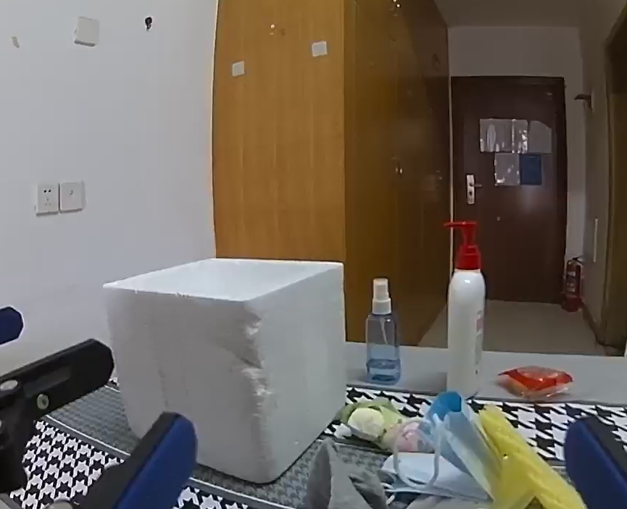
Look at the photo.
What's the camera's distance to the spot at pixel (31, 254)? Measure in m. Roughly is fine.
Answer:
roughly 1.1 meters
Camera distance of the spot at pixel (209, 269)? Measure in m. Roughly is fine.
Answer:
roughly 0.5 meters
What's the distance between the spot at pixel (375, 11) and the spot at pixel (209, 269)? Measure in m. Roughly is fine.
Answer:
roughly 1.8 meters
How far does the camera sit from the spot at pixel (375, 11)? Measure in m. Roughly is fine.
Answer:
roughly 1.8 meters
